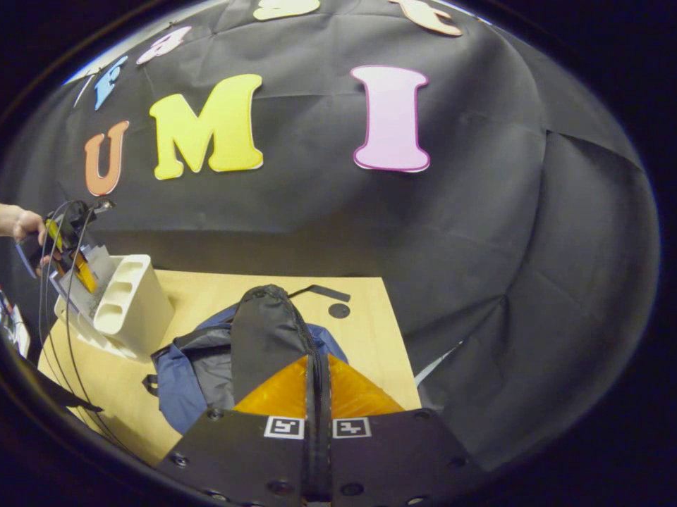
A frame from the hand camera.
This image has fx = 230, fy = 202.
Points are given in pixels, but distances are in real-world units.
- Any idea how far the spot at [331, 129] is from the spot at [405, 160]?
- 17.9 centimeters
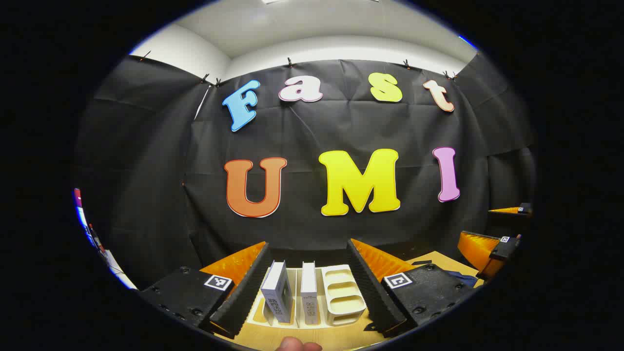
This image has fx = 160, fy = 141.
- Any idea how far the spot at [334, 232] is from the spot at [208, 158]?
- 65.3 centimeters
